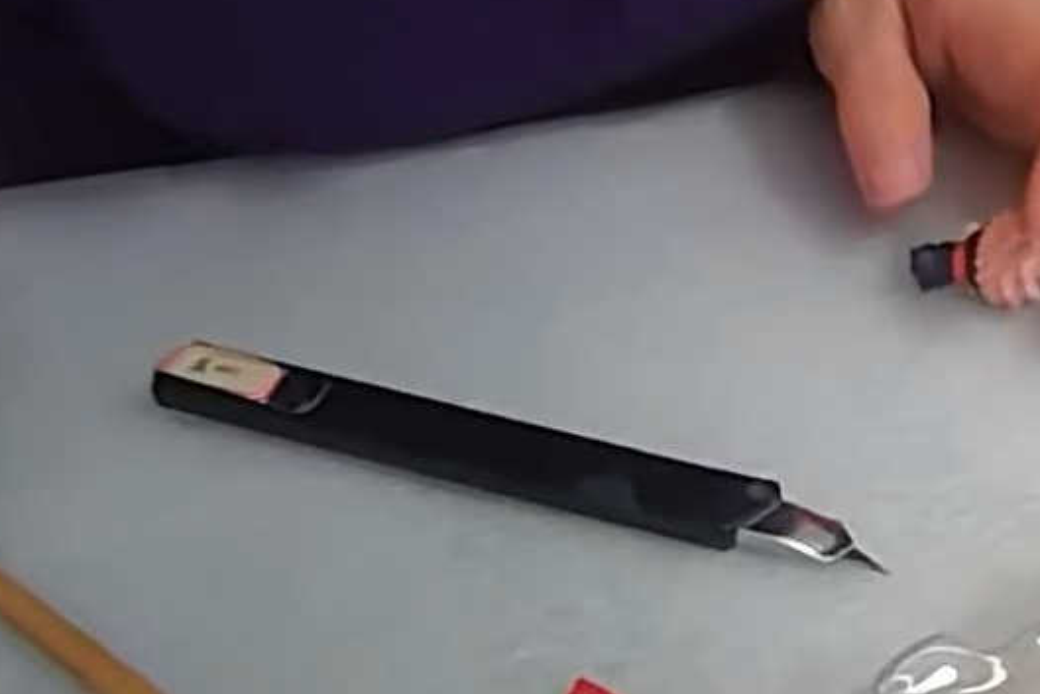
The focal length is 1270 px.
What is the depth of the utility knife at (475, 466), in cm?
23.8
